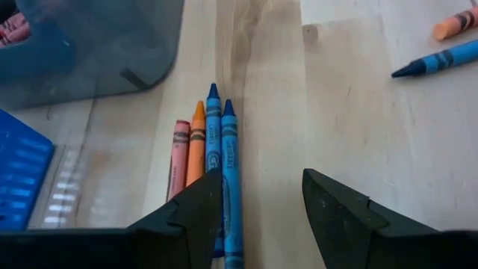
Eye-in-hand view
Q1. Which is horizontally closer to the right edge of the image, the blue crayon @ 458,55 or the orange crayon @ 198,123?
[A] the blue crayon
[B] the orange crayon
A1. A

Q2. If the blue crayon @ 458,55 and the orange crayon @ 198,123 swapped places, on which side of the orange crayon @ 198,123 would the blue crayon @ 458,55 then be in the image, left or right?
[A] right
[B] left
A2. B

